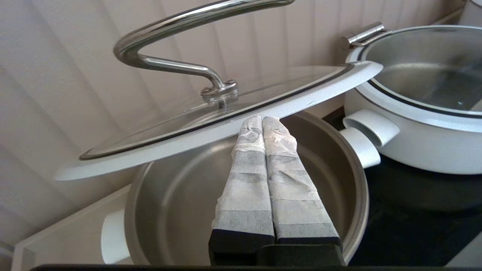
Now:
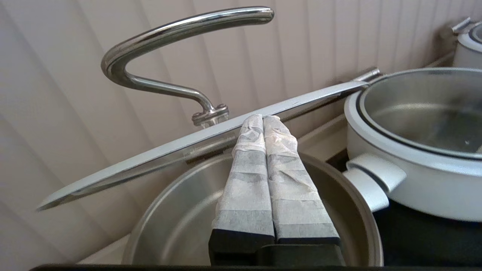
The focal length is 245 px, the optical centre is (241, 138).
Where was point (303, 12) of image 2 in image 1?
out of view
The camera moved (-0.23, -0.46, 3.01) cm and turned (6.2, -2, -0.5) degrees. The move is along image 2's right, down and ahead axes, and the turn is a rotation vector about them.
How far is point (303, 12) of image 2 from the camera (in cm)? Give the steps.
In image 1: out of view, so can't triangulate
Depth ≈ 41.4 cm
